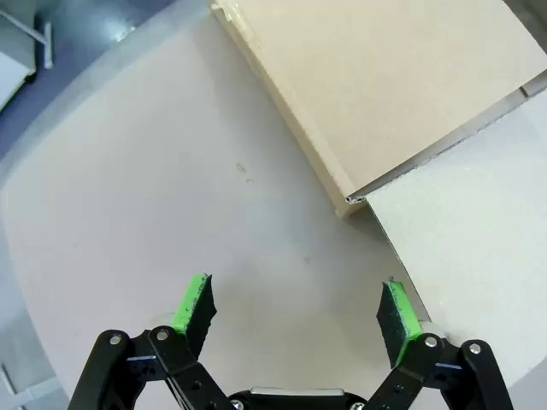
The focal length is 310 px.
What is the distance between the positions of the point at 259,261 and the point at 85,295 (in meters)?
0.184

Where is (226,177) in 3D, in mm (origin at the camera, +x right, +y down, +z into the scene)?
(-39, -26, 251)

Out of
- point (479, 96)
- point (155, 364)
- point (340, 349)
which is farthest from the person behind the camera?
point (340, 349)

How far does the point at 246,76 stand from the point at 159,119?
8.9cm

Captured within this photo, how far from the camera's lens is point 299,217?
0.787 ft

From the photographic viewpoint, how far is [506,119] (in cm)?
13.6

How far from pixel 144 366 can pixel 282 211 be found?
0.554 ft

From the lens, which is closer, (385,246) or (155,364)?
(155,364)

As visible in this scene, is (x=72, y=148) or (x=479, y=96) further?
(x=72, y=148)

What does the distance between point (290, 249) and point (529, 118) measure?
0.634ft

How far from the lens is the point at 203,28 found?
0.267 metres

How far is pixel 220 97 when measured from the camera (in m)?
0.258

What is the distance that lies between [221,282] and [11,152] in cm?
155.5

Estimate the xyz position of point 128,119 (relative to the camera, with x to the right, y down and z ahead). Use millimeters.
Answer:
(-141, -88, 271)

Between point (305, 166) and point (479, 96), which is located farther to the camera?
point (305, 166)

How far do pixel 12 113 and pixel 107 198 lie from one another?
159.1 cm

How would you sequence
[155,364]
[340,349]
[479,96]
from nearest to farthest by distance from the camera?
[155,364] < [479,96] < [340,349]

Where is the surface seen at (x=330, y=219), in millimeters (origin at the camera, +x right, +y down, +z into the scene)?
(44, 8, 236)

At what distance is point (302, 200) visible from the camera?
24.0 centimetres

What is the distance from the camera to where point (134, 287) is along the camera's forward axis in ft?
0.837

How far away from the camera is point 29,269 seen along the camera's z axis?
0.277 metres

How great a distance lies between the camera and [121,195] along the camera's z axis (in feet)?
0.867

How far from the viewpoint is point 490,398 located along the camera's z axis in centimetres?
6.0
